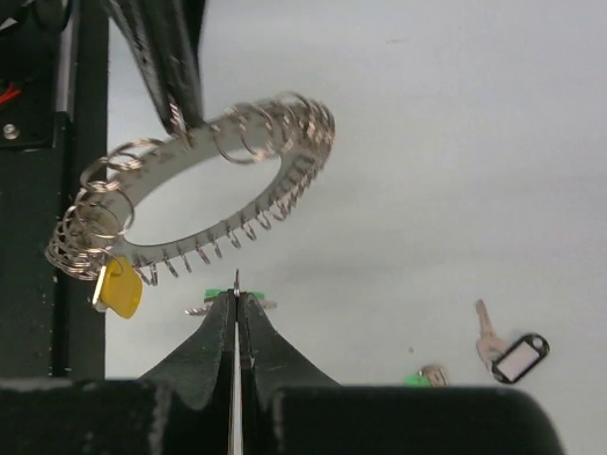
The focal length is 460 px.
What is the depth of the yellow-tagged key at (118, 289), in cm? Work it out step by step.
Real size ≈ 2.5 cm
Opposite edges: (113, 310), (127, 260)
Size in the image = √((127 - 113)² + (310 - 260)²) = 52 px
Distance = focal length × real size / size in the image = 460 × 2.5 / 52 = 22.1 cm
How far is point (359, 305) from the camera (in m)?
0.382
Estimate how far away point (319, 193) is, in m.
0.420
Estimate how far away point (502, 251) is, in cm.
40.3
